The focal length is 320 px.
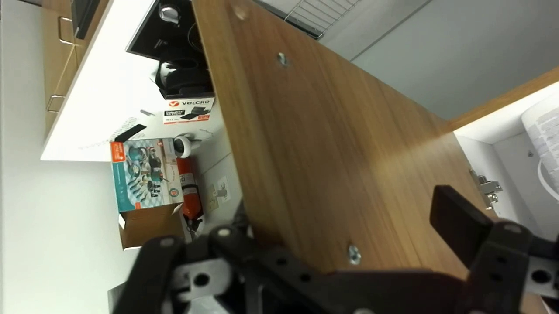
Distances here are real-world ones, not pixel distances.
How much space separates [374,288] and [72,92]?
110.4 cm

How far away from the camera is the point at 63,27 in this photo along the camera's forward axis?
1.11 metres

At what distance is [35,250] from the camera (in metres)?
1.17

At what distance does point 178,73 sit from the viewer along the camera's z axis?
3.034 feet

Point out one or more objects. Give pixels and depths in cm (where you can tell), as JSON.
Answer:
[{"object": "overhead cabinet door", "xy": [340, 144]}, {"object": "metal hinge", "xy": [488, 187], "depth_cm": 44.9}]

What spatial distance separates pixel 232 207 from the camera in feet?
4.29

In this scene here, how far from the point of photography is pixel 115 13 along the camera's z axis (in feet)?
2.44

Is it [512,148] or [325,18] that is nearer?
[512,148]

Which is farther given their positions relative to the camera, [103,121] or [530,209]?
[103,121]

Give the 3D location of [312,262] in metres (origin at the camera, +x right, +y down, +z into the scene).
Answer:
(0.014, 0.045, 0.136)

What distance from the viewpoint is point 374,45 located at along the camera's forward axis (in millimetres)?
1002

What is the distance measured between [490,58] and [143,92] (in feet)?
3.26

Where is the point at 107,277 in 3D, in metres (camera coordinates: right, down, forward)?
(-0.687, 0.475, 1.269)

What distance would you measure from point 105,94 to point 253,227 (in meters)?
1.04

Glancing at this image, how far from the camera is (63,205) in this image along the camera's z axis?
1.28 metres

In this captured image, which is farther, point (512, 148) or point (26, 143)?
point (26, 143)

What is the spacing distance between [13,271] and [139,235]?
40.8 cm

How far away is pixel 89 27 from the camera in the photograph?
2.971ft
